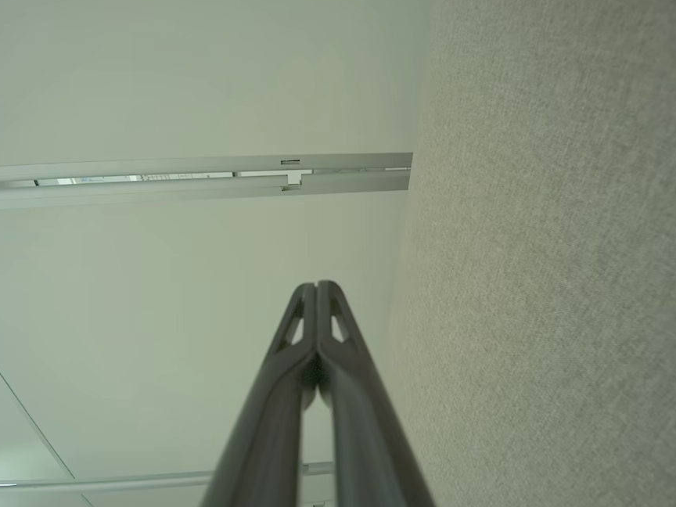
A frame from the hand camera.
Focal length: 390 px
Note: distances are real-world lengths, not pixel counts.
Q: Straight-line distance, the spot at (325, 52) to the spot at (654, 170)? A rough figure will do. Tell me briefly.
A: Looks like 591 mm.
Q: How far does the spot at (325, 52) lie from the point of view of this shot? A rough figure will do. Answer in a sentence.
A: Its depth is about 634 mm.
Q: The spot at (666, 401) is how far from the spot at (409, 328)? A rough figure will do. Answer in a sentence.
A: The distance is about 276 mm.
